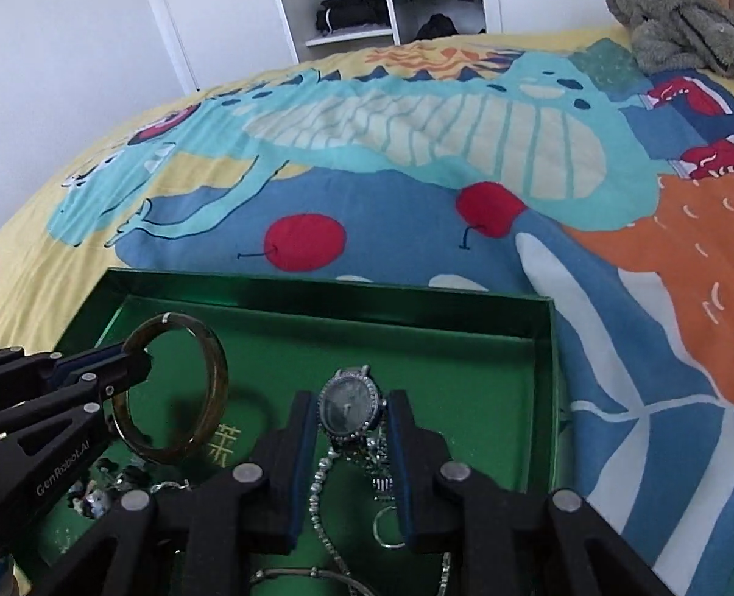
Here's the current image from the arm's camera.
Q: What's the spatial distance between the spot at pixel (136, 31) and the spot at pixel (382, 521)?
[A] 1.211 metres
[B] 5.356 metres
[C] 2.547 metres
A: C
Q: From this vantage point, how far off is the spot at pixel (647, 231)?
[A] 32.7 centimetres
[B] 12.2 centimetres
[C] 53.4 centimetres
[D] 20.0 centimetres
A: D
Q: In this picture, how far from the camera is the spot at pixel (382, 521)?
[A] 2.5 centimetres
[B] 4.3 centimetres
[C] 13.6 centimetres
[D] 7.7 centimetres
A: C
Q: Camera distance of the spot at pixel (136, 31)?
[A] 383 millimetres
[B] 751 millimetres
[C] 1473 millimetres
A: C
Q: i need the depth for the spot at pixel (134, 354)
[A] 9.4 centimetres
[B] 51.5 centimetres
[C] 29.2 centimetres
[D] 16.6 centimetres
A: D
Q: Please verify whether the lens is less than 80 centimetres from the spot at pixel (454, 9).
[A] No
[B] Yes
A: A
